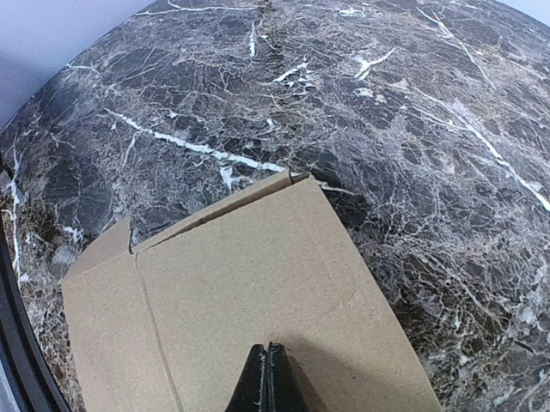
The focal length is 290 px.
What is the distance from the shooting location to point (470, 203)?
0.522 feet

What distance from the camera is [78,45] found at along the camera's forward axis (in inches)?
16.08

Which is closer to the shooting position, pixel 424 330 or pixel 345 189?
pixel 424 330

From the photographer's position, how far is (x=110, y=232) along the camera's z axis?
20.1cm

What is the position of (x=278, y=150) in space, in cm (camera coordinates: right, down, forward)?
(0.8, -4.0, 20.7)

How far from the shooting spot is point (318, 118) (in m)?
0.215

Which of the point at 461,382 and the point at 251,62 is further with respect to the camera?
the point at 251,62

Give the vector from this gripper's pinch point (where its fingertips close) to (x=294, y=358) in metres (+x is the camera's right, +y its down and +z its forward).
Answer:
(0.009, 0.000, -0.001)

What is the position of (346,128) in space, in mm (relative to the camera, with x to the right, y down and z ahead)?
(58, -57, 205)

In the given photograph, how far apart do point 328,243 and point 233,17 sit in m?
0.350

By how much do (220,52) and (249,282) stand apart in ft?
0.888

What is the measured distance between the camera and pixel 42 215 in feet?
0.749

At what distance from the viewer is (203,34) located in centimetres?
32.2

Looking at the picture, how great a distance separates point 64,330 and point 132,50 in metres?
0.366

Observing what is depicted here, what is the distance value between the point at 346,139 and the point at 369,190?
0.147 feet

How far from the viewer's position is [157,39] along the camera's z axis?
0.347 meters

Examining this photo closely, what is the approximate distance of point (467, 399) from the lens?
0.353 feet

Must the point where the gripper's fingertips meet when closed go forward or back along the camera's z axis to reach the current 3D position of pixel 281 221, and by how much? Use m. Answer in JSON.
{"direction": "forward", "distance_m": 0.027}

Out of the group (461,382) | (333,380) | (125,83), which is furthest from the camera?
(125,83)

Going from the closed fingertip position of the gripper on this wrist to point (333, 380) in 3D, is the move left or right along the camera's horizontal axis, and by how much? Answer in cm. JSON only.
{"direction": "right", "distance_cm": 2.2}

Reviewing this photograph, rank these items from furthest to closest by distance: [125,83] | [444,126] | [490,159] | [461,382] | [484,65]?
[125,83]
[484,65]
[444,126]
[490,159]
[461,382]

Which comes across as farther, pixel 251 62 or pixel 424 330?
pixel 251 62

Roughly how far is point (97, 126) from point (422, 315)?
13.07 inches

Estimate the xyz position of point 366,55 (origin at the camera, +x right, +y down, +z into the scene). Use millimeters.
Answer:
(95, -144, 244)

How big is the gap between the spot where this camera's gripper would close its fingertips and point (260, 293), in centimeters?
2.4

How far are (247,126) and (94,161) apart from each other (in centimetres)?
15.3

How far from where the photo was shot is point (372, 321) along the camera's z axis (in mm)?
94
